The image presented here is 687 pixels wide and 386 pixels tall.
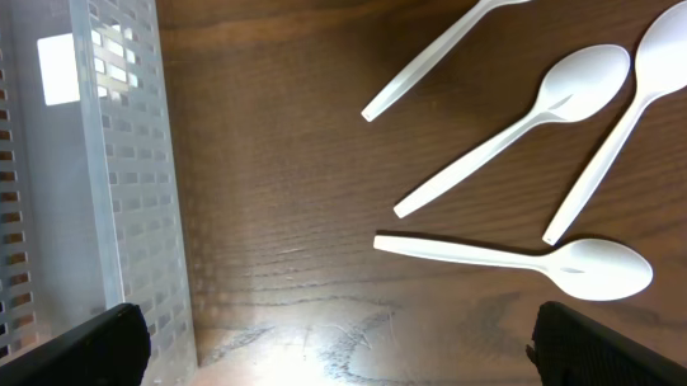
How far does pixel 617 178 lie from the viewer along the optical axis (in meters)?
0.251

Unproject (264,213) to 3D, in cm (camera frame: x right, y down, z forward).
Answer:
(-5.1, 1.3, 26.5)

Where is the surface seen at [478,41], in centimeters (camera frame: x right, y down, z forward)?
(8.2, -9.3, 25.2)

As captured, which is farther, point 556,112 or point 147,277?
point 556,112

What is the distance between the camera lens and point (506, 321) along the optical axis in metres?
0.259

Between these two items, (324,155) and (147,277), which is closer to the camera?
(147,277)

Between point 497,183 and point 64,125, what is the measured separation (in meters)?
0.284

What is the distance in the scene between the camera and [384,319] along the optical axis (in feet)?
0.866

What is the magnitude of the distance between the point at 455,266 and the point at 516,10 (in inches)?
6.32

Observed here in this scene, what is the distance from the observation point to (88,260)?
0.894ft

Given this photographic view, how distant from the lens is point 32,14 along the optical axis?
26.5 centimetres

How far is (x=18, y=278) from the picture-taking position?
26.0 centimetres

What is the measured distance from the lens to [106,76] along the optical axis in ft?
0.623

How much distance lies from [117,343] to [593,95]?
10.60 inches

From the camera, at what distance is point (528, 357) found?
0.260 m

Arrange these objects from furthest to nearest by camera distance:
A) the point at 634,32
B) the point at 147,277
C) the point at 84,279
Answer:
the point at 84,279, the point at 634,32, the point at 147,277

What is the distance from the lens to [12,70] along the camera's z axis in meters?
0.265

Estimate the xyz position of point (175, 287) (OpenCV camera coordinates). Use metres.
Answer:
(-0.103, 0.058, 0.250)

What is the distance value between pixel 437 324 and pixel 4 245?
276 mm

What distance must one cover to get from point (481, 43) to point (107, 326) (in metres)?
0.246

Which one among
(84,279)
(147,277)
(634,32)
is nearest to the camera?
(147,277)

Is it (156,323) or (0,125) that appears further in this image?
(0,125)

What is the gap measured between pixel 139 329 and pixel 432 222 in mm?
195
